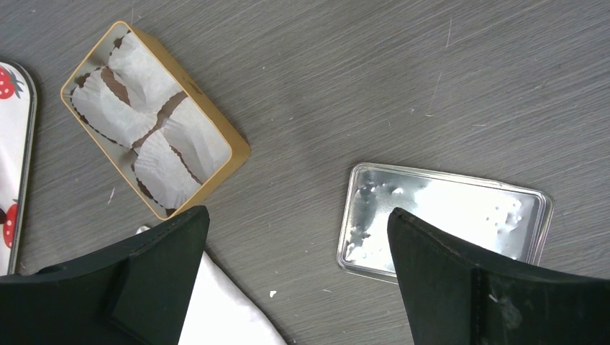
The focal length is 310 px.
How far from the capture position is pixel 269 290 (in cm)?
36.8

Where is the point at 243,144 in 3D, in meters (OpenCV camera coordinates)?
(-0.063, -0.035, 0.340)

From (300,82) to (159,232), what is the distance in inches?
10.39

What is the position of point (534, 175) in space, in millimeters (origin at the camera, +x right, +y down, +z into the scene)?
(228, -1, 301)

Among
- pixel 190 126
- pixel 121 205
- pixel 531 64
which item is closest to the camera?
pixel 531 64

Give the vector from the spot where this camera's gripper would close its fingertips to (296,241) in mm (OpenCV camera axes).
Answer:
(-2, 56, 207)

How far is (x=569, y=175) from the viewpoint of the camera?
295mm

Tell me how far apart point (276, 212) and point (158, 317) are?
0.26 m

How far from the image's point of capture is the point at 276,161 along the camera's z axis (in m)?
0.35

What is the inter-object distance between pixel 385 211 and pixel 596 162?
0.653ft

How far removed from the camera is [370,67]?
321 mm

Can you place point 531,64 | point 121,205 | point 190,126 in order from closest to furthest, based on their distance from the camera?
point 531,64 → point 190,126 → point 121,205

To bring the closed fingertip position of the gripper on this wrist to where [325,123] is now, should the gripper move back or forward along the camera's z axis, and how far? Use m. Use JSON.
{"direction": "forward", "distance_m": 0.187}

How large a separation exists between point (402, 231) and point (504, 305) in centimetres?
6.3

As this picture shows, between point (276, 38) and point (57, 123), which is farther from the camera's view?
point (57, 123)

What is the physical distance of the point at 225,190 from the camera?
36.7 centimetres

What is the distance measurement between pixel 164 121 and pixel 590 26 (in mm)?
435

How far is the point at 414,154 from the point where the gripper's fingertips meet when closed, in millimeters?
214

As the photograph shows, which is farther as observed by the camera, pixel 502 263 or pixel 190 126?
pixel 190 126

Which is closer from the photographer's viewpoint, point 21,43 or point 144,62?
point 144,62

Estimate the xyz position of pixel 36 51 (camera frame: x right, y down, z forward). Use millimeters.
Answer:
(-343, -162, 398)

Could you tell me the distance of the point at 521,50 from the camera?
0.959 feet

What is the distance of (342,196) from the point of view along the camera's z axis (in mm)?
340

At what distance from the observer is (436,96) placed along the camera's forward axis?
31.1 cm

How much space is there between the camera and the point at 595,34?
0.919ft

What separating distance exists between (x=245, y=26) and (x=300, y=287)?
0.986ft

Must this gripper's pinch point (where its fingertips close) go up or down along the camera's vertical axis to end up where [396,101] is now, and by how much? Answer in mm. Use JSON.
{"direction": "up", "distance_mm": 95}
